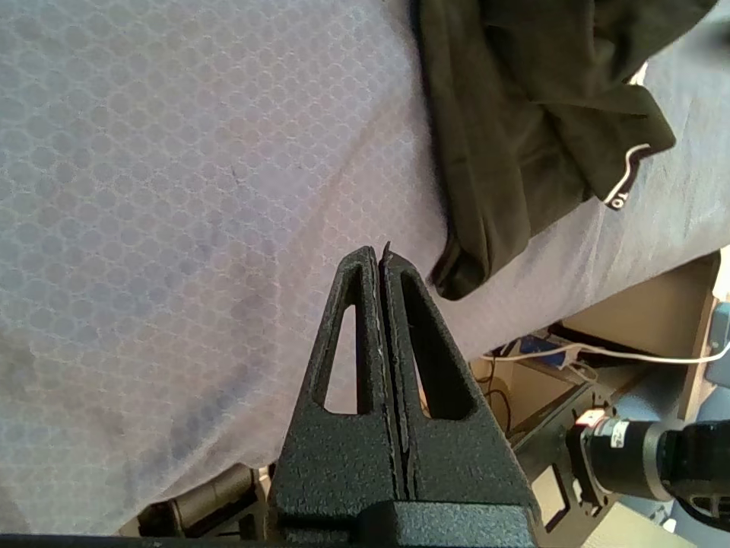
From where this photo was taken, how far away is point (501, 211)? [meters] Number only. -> 0.309
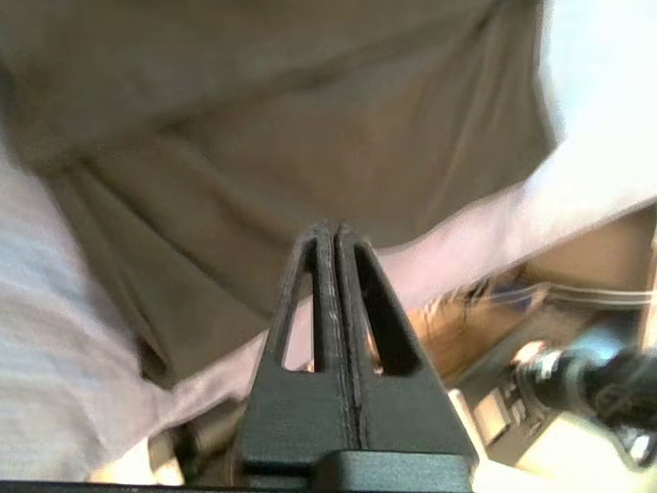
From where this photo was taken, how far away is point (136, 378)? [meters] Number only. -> 0.265
